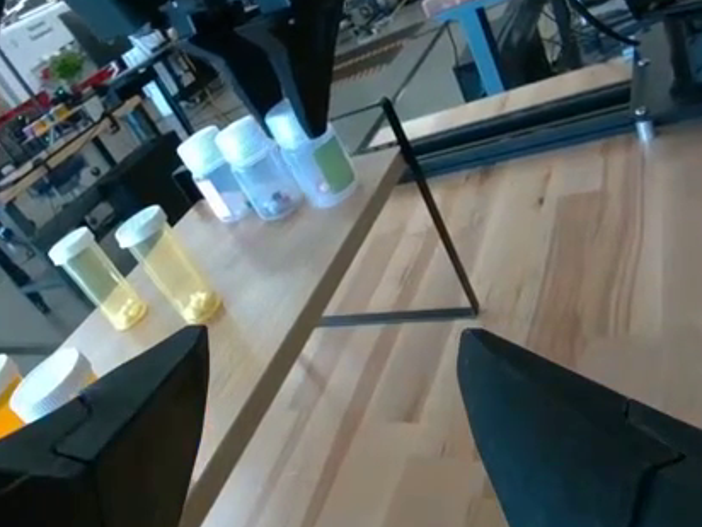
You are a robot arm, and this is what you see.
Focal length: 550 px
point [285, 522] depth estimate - 35.1 centimetres
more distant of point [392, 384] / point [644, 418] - Point [392, 384]
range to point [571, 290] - 40.7 centimetres
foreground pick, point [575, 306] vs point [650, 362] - Point [650, 362]
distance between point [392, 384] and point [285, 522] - 12.1 centimetres
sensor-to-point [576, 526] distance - 7.6 centimetres
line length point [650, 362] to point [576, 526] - 29.6 centimetres
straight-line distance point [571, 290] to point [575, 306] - 1.7 centimetres
